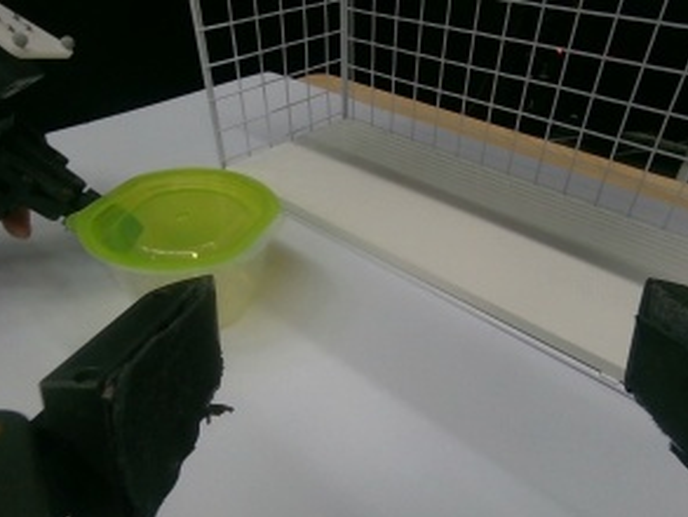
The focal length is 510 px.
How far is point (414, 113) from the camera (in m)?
0.56
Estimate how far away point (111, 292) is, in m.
0.33
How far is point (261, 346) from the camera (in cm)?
29.2
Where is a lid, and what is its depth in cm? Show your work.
Position in the image: (181, 219)
Endpoints: (66, 220), (273, 220)
Size in pixels = 273 - 66 = 207 px
Actual size: about 11.6 cm
Distance from the camera = focal length * actual size / size in pixels = 510 * 11.6 / 207 = 28.6 cm
